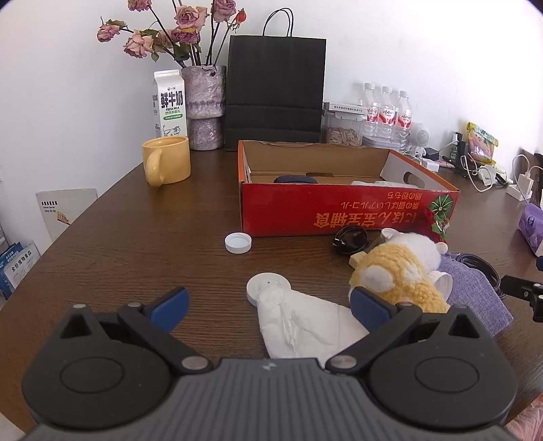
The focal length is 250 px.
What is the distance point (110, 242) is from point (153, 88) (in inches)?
17.65

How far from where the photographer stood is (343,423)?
0.04 metres

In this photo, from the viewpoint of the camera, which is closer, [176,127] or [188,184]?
[188,184]

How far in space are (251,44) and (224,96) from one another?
16.2 cm

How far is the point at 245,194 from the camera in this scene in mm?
272

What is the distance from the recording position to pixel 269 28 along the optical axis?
567 millimetres

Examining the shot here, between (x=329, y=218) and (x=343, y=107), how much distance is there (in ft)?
1.27

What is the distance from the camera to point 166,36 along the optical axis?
489mm

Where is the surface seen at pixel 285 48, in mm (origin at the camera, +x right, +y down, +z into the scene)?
(41, -455, 532)

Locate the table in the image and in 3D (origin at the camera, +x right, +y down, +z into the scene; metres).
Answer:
(136, 221), at (-0.194, -0.008, 0.332)

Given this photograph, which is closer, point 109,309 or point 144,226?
point 109,309

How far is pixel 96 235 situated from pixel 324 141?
609 mm

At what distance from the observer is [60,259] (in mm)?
245

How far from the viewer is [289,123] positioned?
0.63 metres

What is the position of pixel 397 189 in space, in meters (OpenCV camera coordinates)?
(0.159, -0.047, 0.287)

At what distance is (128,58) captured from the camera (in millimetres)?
589

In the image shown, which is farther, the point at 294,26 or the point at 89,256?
the point at 294,26

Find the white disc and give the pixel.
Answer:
(268,285)

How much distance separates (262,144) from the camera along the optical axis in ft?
1.52
